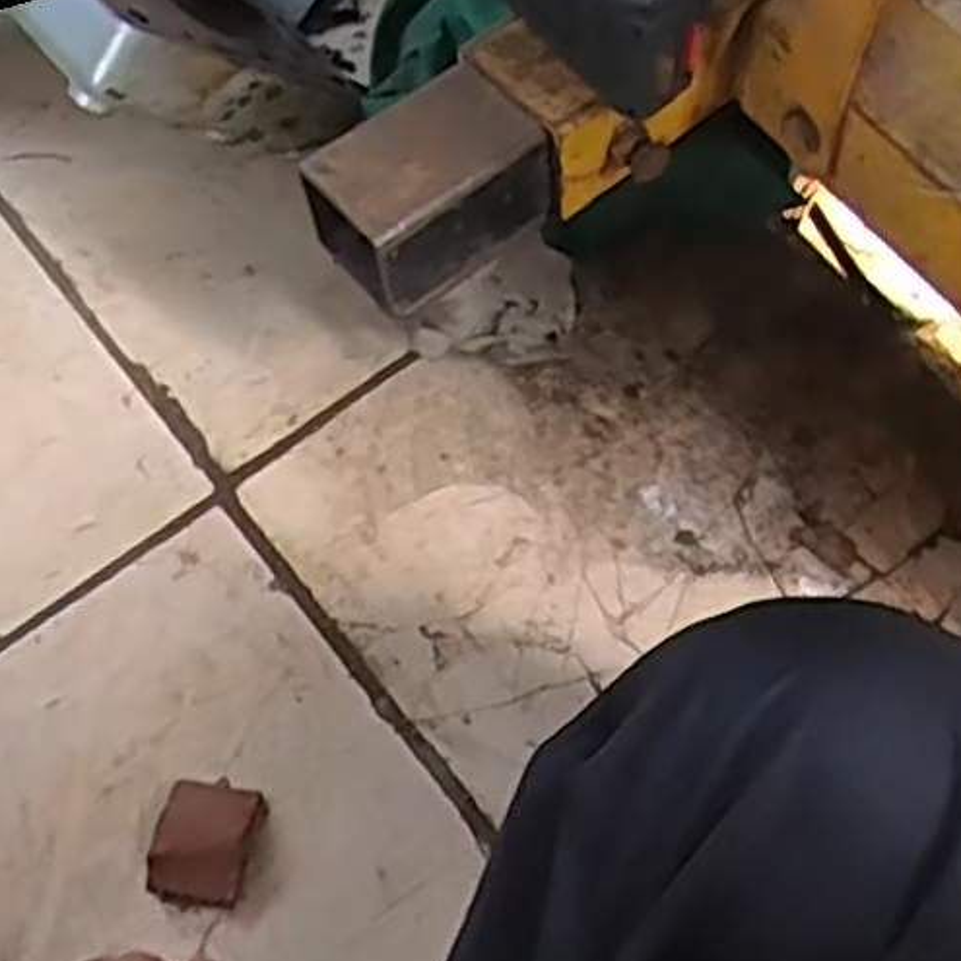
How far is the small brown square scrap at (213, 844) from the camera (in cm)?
53.1
